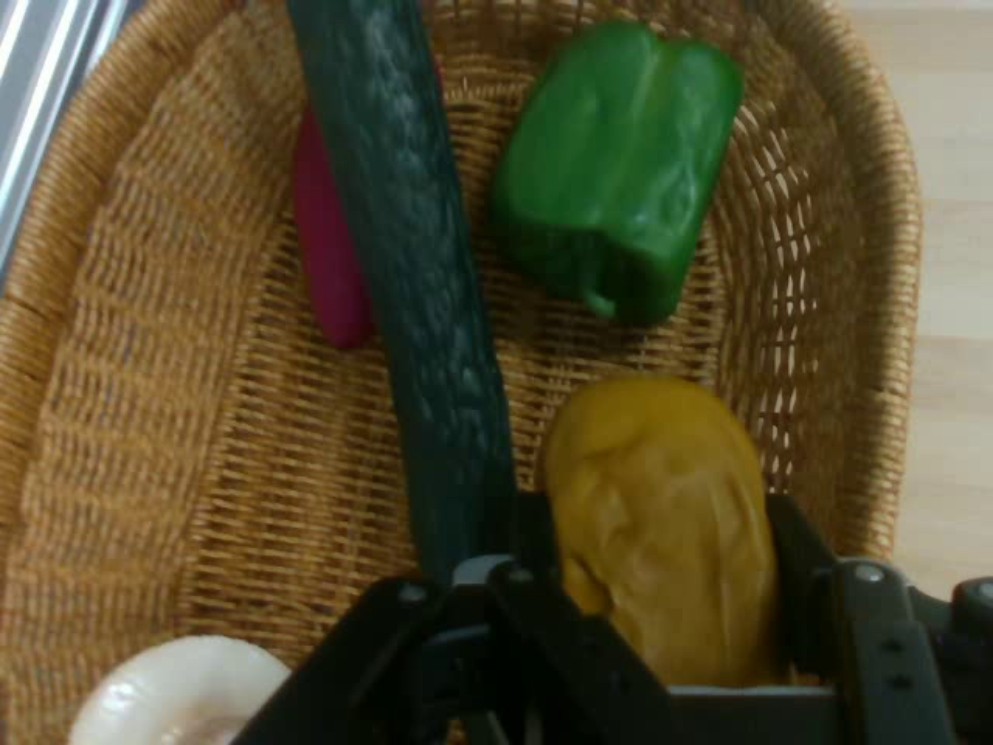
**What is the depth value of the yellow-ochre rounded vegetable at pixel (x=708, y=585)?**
Close to 15.5 centimetres.

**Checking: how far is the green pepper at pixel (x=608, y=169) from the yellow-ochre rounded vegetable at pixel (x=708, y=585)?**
roughly 15.0 centimetres

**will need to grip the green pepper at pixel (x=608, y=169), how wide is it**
roughly 6.1 centimetres

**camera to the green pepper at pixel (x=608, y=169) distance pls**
I'd estimate 27.2 centimetres.

